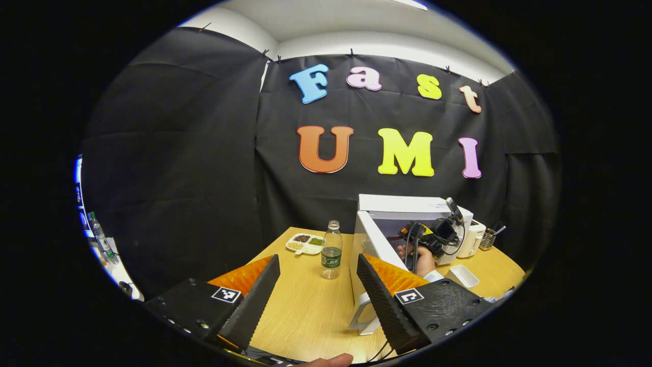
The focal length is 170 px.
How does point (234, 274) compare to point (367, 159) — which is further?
point (367, 159)

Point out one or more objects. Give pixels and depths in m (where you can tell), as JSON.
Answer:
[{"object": "small white tray", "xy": [462, 275]}, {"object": "boxy white microwave oven", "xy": [407, 206], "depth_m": 0.483}, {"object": "fine straight grain", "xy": [305, 306], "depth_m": 0.297}, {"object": "cream toaster", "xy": [471, 238]}, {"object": "green label", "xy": [331, 250], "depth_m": 0.402}]

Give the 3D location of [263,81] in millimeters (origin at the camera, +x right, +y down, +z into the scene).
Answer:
(-389, -755, 789)

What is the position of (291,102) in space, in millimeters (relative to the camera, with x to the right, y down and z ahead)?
(-196, -555, 834)

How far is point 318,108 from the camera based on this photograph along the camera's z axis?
84.4 cm

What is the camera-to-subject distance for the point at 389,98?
0.79 m

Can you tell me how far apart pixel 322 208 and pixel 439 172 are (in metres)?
0.71

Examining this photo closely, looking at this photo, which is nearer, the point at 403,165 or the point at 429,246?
the point at 429,246

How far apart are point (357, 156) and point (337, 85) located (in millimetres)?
520

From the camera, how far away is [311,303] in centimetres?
30.9

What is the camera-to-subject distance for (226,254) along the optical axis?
2.200 ft

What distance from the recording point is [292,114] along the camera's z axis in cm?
84.0

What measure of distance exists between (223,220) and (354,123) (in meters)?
0.89

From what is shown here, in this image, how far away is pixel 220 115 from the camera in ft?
1.95

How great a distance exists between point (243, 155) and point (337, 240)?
2.125 ft

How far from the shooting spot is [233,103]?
25.08 inches

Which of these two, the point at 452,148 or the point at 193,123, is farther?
the point at 452,148

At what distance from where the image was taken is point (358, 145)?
843 mm
